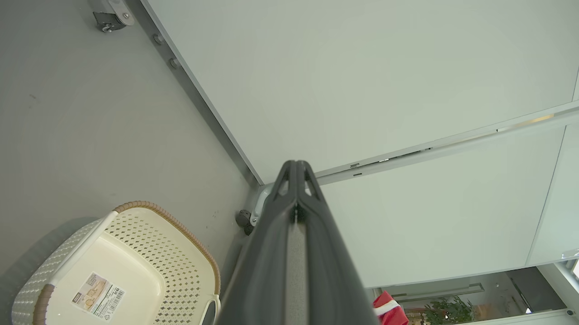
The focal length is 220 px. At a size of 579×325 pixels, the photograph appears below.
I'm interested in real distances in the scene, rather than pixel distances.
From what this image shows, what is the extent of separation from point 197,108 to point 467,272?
1.670 metres

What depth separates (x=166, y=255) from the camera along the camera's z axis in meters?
0.488

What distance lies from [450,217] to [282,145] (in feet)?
2.787

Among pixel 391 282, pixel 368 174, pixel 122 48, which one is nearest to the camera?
pixel 122 48

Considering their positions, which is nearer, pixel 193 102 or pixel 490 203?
pixel 193 102

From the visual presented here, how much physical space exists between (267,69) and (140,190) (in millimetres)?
495

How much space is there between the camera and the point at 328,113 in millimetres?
770

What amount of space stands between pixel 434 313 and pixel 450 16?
553.1 cm

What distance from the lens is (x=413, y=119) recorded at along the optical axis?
753mm

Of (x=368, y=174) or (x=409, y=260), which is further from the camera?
(x=409, y=260)

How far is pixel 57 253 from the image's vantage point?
0.323m

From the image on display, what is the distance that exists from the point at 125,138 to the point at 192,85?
1.221 ft

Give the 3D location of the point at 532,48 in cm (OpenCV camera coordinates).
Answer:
(68.7, -30.6, 58.3)

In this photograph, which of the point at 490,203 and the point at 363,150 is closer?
the point at 363,150

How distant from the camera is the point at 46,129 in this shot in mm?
397

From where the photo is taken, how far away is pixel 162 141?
25.35 inches

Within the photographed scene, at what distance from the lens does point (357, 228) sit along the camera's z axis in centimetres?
110.8

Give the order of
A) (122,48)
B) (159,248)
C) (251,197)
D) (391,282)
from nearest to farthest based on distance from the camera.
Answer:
(159,248) < (122,48) < (251,197) < (391,282)

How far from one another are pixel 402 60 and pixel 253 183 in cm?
77.2

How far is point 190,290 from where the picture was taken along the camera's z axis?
0.496 m

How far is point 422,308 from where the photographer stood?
428.6 cm

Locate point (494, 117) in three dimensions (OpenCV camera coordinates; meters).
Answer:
(0.686, -0.130, 0.718)

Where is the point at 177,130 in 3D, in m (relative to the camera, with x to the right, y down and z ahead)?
(-0.360, -0.083, 0.708)
